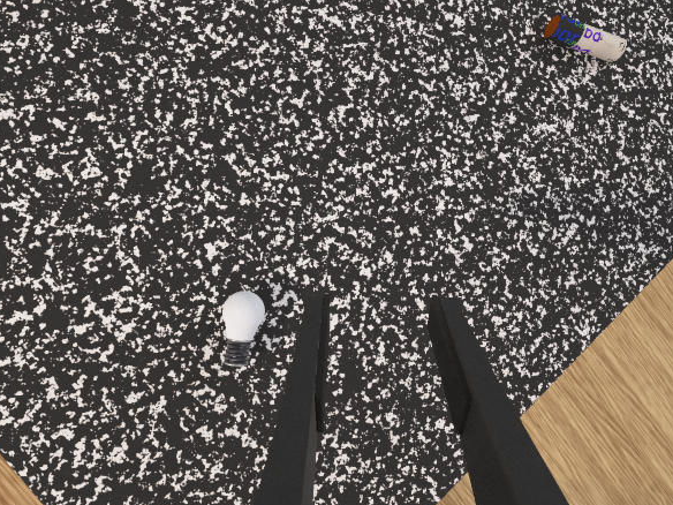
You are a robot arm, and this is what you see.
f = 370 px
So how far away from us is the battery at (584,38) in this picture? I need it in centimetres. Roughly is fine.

23

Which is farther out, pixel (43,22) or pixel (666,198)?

pixel (666,198)

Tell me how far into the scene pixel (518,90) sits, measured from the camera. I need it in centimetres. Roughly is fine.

23

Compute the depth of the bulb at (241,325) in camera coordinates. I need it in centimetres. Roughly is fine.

17

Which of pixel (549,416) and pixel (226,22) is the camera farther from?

pixel (549,416)

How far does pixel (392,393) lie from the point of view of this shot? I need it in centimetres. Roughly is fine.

20

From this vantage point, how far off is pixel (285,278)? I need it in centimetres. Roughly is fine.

20

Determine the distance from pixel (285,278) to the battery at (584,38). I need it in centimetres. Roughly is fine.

24

